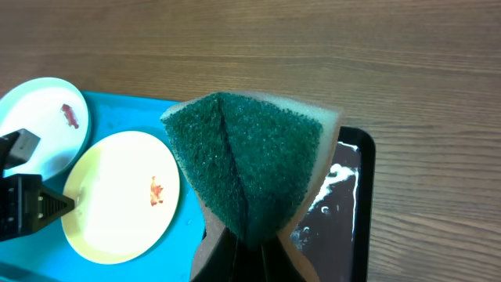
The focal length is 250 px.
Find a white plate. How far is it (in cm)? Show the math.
Location: (115, 224)
Endpoints: (117, 262), (125, 132)
Size in the image = √((125 − 117)² + (262 − 132)²) = 130 px
Actual size ≈ 18.9 cm
Distance = focal length × actual size / size in the image = 250 × 18.9 / 130 = 36.3 cm
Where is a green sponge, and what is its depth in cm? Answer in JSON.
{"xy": [244, 141], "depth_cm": 8.3}
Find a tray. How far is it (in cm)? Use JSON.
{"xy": [39, 258], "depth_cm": 37.4}
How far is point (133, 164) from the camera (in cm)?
39.3
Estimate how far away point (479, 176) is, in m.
0.31
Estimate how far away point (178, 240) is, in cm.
34.4
